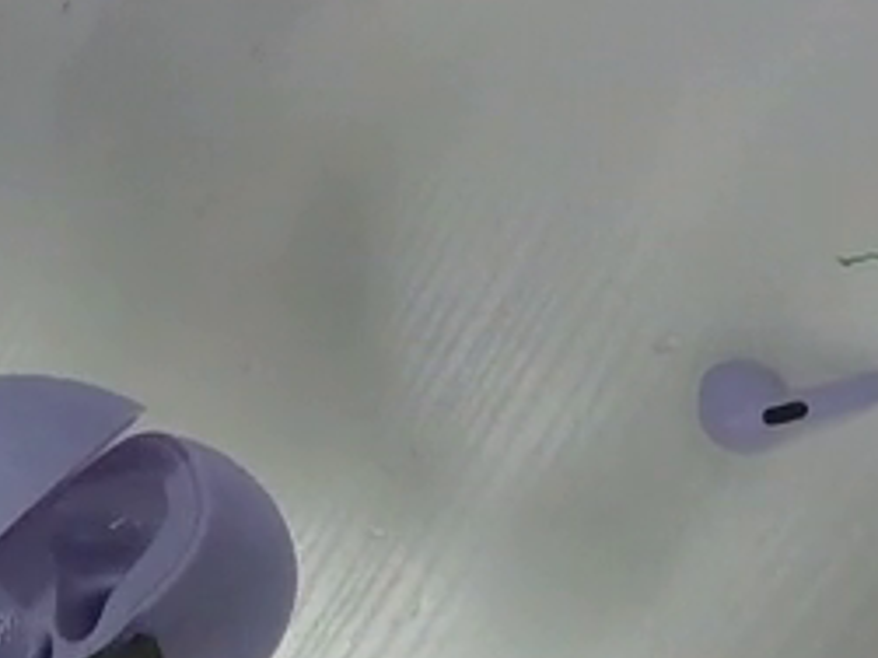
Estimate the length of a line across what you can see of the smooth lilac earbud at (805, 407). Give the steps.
Actual span ≈ 3.0 cm
Endpoints: (701, 407), (869, 407)
Span in the image = 869 - 701 = 168 px
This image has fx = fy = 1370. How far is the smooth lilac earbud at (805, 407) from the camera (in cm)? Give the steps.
Depth = focal length × actual span / span in the image = 1370 × 3.0 / 168 = 24.5 cm
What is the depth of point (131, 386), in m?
0.271
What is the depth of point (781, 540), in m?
0.247
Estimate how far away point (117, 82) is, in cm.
27.1
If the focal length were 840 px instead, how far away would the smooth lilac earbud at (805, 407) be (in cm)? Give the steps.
Depth = focal length × actual span / span in the image = 840 × 3.0 / 168 = 15.0 cm
